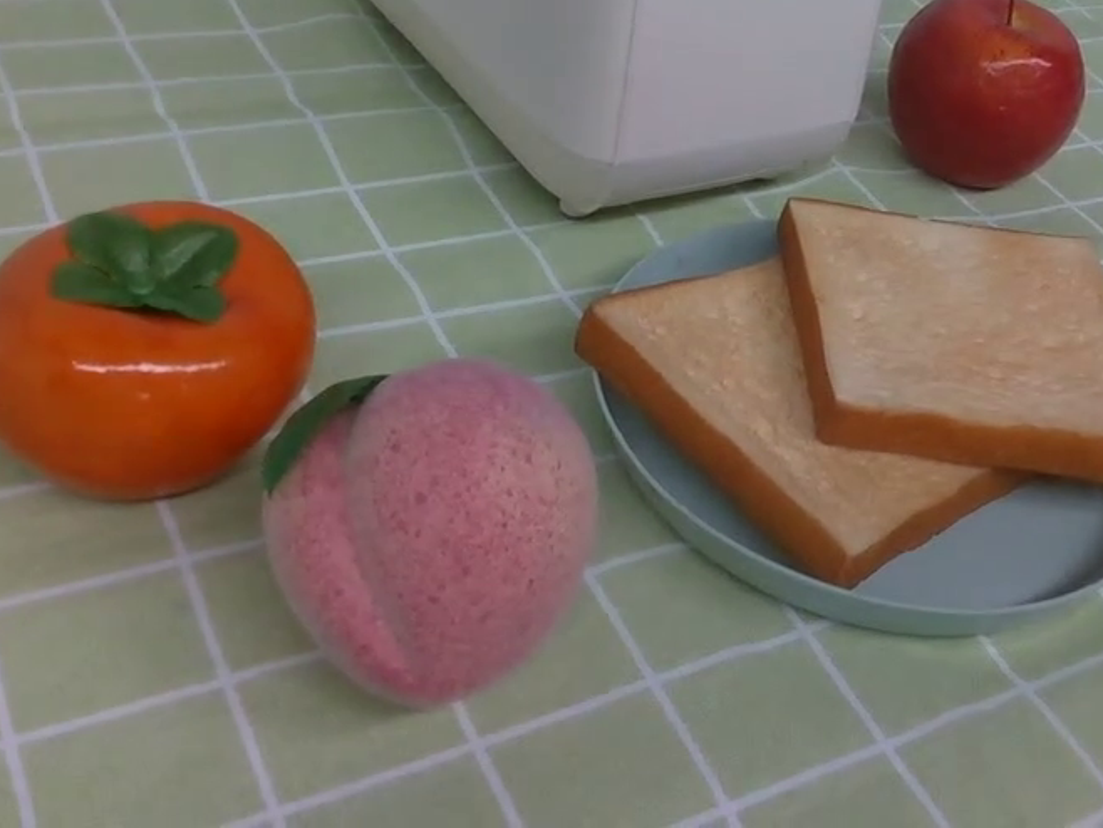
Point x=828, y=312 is 42 millimetres above the tabletop.
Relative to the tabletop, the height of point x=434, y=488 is 65 millimetres.
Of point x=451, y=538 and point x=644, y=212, point x=451, y=538 is higher.
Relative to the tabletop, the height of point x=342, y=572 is 43 millimetres.
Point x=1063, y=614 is 0 millimetres above the tabletop.
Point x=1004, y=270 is 39 millimetres above the tabletop.
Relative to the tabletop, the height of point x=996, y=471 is 24 millimetres.
